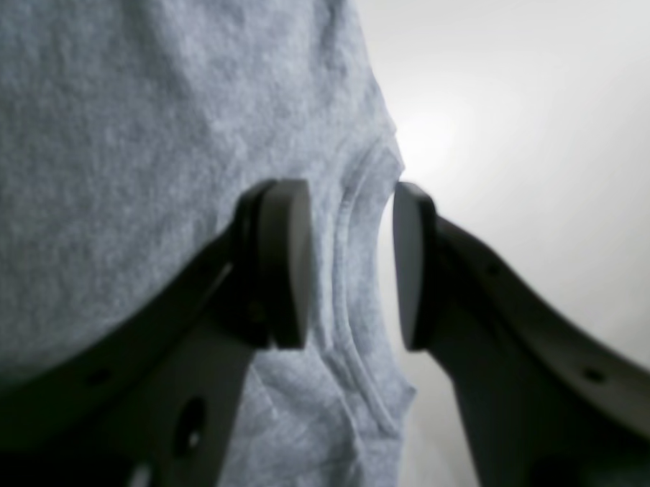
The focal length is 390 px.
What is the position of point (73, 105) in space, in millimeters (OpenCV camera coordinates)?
(-109, -60, 178)

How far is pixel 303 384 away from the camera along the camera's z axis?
210 millimetres

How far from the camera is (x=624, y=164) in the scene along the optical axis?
0.378m

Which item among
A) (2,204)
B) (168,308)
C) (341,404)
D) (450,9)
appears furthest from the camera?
(450,9)

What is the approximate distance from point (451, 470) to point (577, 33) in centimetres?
41.2

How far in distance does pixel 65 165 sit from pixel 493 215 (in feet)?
0.865

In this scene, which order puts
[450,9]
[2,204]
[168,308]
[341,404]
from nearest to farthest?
[168,308] < [2,204] < [341,404] < [450,9]

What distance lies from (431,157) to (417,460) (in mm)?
196

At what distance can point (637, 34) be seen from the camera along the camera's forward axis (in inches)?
16.73

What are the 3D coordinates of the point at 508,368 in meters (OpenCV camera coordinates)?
(0.031, 0.021, 0.064)

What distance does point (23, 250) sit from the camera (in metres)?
0.161

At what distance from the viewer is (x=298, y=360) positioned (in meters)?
0.209

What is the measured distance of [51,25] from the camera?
0.178m

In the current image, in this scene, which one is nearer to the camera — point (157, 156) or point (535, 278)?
point (157, 156)

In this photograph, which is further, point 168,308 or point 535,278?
point 535,278

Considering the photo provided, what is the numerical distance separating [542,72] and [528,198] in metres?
0.124

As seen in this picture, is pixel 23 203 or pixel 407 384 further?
pixel 407 384

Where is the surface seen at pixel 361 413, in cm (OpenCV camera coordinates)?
(2.1, 9.7, 22.6)

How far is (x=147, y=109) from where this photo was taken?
0.191 m

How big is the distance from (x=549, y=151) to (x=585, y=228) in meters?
0.078

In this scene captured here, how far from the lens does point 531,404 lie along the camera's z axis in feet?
0.190

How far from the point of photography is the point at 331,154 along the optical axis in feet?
0.763

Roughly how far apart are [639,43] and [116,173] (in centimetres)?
55.3
